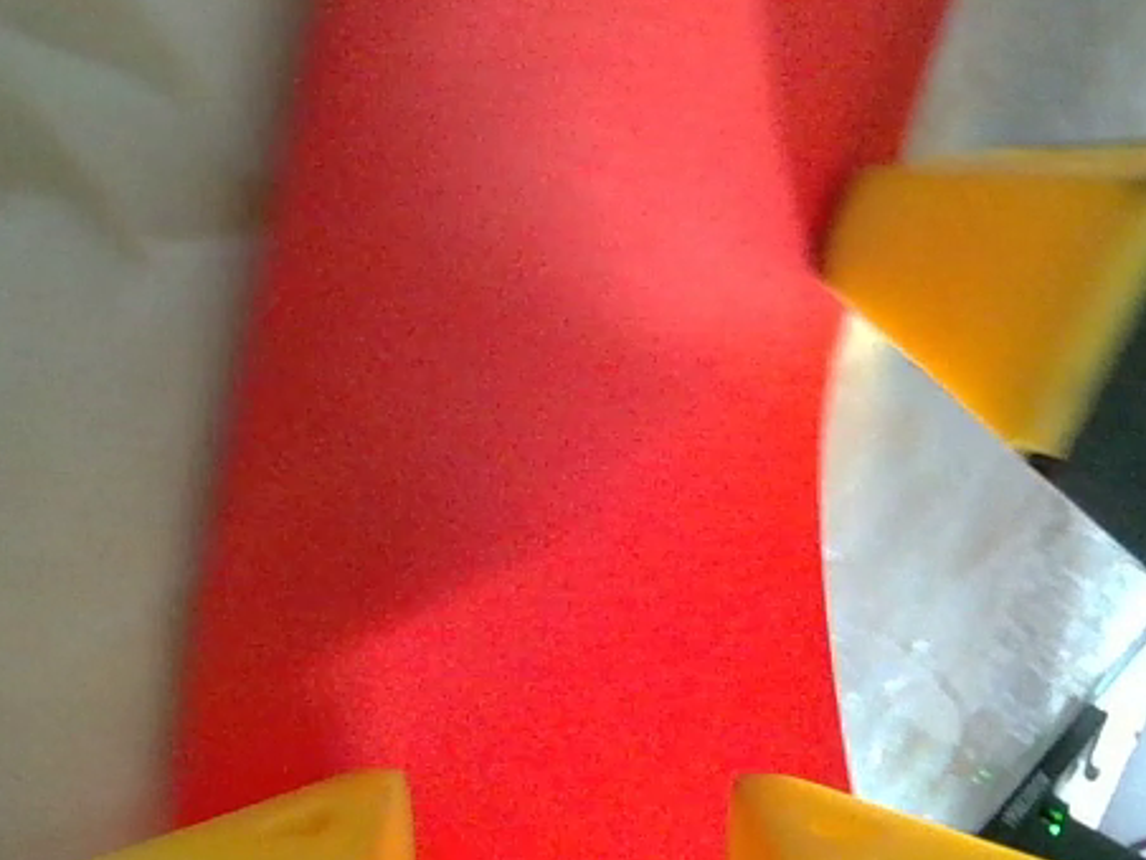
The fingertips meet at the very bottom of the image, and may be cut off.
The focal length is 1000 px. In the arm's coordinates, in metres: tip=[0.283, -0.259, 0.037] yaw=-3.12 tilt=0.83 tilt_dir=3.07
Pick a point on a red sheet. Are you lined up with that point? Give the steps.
Red sheet: pixel (513, 564)
Where the gripper would land if it went straight down: (414, 704)
Error right in the image ≈ 0.014 m
Error up in the image ≈ 0.012 m
Image right, in the arm's axes = (cos(yaw), sin(yaw)) = (cos(-3.12), sin(-3.12)) = (-1.000, -0.022)
Image up, in the arm's axes = (-sin(yaw), cos(yaw)) = (0.022, -1.000)
Move = error right · image right + error up · image up = 0.014 · (-1.000, -0.022) + 0.012 · (0.022, -1.000) = (-0.014, -0.012) m
Target = tip + move = (0.283, -0.259) + (-0.014, -0.012) = (0.269, -0.271) m
Length of the move = √((-0.014)² + (-0.012)²) = 0.018 m
Lined up (within 0.02 m)? 0.018 < 0.02, so yes
